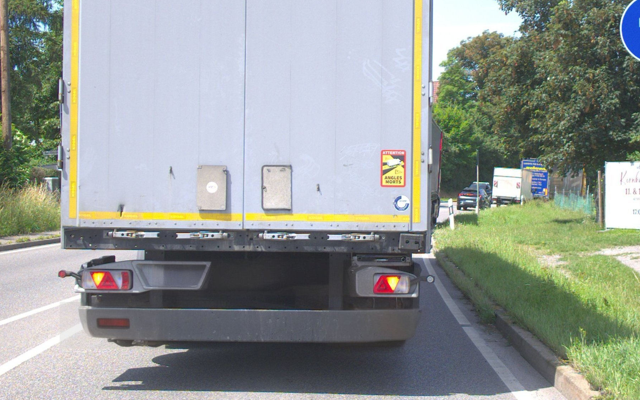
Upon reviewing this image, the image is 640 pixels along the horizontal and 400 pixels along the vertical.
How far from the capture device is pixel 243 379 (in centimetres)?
917

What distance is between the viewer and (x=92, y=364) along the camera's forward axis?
32.5ft

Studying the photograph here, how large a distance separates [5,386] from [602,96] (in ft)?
92.5

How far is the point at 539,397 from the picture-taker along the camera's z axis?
28.4 feet

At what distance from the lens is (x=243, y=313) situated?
376 inches

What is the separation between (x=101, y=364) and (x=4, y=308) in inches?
175

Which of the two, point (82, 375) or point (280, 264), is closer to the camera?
point (82, 375)

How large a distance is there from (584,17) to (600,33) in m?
0.65

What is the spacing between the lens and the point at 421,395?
8.56 m

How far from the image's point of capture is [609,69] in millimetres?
36374

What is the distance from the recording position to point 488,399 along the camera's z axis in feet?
28.1

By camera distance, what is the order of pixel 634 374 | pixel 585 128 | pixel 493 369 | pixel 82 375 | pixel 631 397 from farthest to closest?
pixel 585 128, pixel 493 369, pixel 82 375, pixel 634 374, pixel 631 397

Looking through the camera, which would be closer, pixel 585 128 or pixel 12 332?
pixel 12 332

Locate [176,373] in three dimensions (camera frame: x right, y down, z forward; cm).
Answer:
(-112, 134, 953)

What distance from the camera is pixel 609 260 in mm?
23548

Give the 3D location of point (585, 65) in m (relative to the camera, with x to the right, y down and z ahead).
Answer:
(7.77, -3.92, 35.58)

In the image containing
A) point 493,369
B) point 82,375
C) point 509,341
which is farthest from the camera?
point 509,341

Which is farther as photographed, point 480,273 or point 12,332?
point 480,273

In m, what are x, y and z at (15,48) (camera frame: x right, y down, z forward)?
(-9.47, -4.66, 37.83)

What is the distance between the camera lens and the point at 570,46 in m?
35.2

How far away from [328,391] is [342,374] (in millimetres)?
858

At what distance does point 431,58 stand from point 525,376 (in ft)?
9.39

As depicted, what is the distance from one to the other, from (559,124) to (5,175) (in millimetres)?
16005
